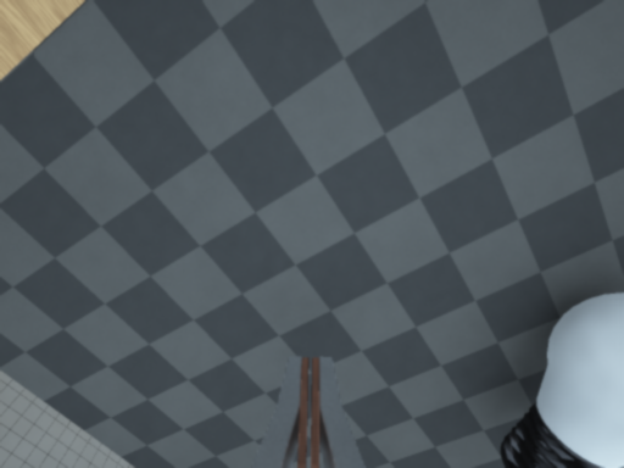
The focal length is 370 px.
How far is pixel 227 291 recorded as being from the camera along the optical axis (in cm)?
12.4

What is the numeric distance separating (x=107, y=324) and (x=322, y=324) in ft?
0.253

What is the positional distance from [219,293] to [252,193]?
39 mm

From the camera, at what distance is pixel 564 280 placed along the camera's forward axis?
118mm

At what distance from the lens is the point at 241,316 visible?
0.128 meters

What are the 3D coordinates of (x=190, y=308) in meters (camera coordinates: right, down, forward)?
(-0.042, 0.026, 0.127)

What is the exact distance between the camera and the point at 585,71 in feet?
0.297

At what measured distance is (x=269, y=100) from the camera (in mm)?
95

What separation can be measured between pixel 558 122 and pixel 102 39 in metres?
0.118

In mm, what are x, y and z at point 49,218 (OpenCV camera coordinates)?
(-81, -5, 113)

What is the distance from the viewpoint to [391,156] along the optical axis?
0.332ft

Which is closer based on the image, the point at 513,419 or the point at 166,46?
the point at 166,46

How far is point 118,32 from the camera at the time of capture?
0.089m

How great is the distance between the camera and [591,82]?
92 mm

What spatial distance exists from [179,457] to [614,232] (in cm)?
19.1

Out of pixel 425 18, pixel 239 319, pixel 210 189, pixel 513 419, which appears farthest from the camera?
pixel 513 419

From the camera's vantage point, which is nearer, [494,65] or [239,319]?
[494,65]
